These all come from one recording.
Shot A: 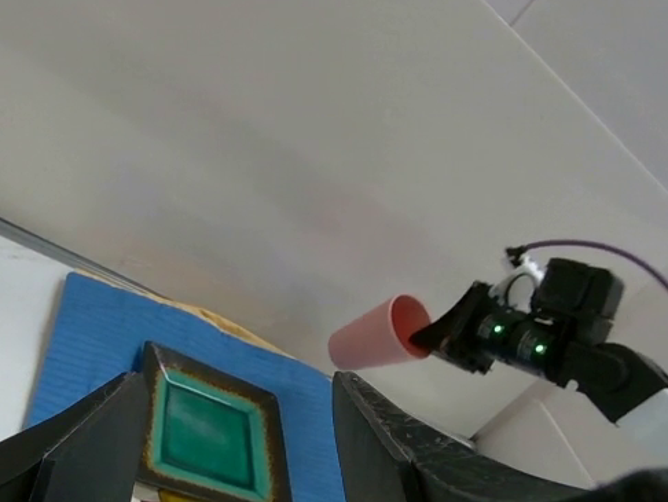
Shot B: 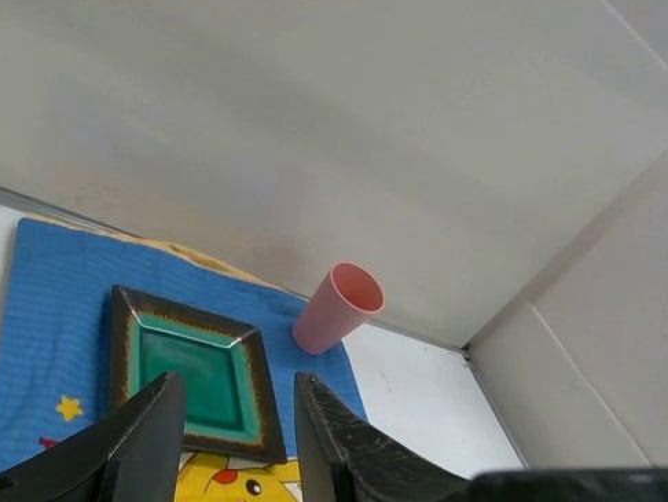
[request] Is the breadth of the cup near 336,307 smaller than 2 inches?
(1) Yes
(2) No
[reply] (2) No
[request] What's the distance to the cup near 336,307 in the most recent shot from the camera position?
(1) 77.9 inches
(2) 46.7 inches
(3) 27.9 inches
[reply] (3) 27.9 inches
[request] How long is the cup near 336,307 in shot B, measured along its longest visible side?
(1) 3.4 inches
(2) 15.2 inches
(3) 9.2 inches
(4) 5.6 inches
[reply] (4) 5.6 inches
